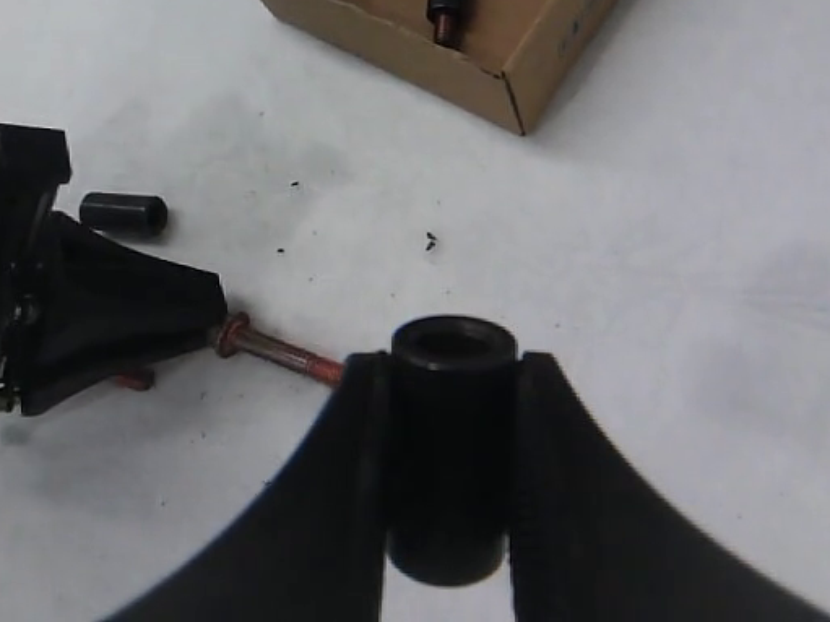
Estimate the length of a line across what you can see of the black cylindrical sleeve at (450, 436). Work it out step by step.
Real span ~ 3.7 cm
Edge pixels: (442, 587), (457, 316)
Apparent span = sqrt((457 - 442)**2 + (587 - 316)**2) = 271 px
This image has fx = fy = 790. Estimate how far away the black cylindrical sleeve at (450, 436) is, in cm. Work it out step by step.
Distance from the camera = focal length * real span / apparent span = 790 * 3.7 / 271 = 10.8 cm
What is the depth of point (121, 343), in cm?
28.8
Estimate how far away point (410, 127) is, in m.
0.360
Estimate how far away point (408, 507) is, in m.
0.107
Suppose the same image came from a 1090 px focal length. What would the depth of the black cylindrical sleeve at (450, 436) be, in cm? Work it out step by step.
Distance from the camera = focal length * real span / apparent span = 1090 * 3.7 / 271 = 14.9 cm
